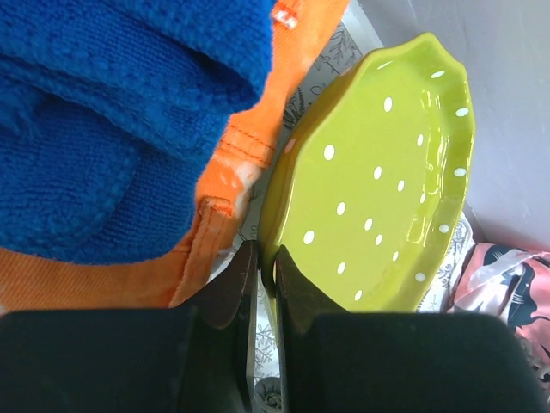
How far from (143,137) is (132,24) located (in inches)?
0.81

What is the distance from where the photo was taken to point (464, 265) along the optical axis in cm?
37.6

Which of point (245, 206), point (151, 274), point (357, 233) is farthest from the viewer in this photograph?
point (357, 233)

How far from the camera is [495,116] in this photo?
8.79 inches

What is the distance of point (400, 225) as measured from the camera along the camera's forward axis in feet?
0.79

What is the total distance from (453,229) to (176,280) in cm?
21.6

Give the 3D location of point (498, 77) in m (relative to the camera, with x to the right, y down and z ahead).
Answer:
(0.134, -0.077, 0.194)

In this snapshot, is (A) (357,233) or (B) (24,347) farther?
(A) (357,233)

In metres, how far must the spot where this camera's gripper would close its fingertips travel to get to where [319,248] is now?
0.04

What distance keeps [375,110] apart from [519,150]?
137 mm

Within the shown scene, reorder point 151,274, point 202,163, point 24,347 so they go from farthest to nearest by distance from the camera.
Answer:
point 151,274, point 202,163, point 24,347

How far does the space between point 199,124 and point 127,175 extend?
21 mm

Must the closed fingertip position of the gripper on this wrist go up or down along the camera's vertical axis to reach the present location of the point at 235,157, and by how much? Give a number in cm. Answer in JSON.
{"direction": "up", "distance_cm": 3.7}

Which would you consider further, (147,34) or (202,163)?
(202,163)

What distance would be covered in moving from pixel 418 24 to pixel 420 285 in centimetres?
17.7

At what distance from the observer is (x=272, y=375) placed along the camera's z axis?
0.24 m

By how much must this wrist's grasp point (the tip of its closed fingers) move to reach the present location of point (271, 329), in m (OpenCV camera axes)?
(0.003, 0.067, 0.088)

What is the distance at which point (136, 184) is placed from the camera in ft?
0.25

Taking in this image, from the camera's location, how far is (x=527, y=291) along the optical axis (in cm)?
36.6

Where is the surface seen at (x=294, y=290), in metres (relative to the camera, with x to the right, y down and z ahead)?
(0.007, 0.022, 0.091)

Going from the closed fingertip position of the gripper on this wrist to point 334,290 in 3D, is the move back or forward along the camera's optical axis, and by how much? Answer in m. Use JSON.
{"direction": "forward", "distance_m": 0.056}

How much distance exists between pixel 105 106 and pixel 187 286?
3.01 inches

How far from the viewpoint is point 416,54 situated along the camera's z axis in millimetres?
169

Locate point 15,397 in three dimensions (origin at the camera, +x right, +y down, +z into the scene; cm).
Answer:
(-2.2, 1.6, 2.9)

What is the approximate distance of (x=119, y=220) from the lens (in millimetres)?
73

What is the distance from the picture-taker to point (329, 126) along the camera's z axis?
0.16 metres

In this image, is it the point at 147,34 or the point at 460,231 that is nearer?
the point at 147,34
